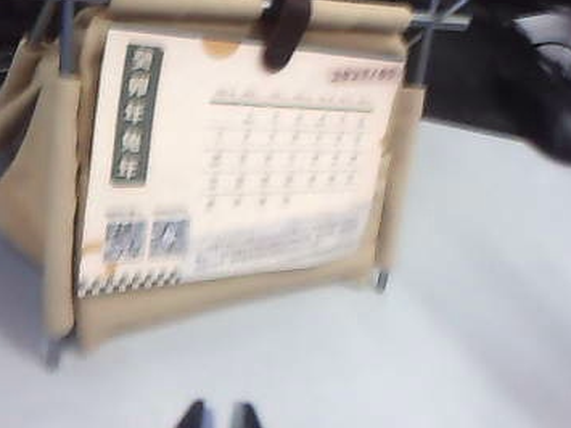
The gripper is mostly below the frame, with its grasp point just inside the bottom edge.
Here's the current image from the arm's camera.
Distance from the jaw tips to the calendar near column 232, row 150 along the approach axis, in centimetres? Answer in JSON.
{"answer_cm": 22.1}
